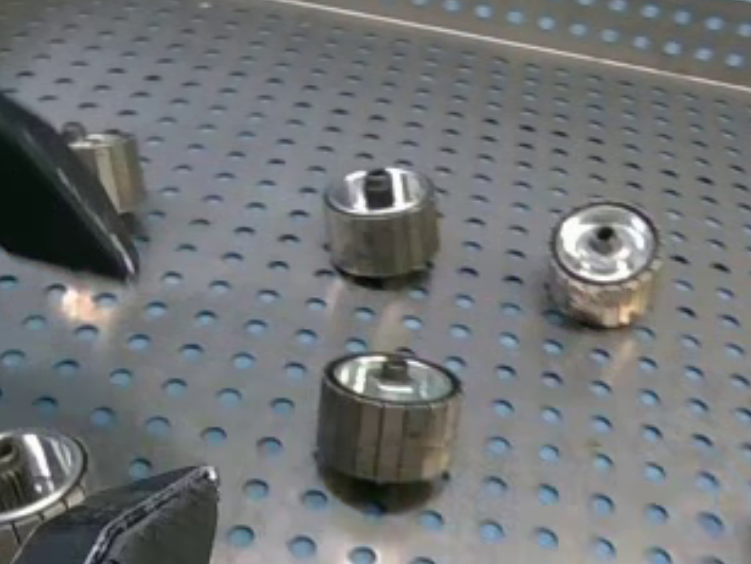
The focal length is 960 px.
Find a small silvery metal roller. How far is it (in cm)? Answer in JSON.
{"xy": [384, 235], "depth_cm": 28.8}
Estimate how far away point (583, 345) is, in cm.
29.3
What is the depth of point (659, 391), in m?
0.283
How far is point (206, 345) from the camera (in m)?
0.271
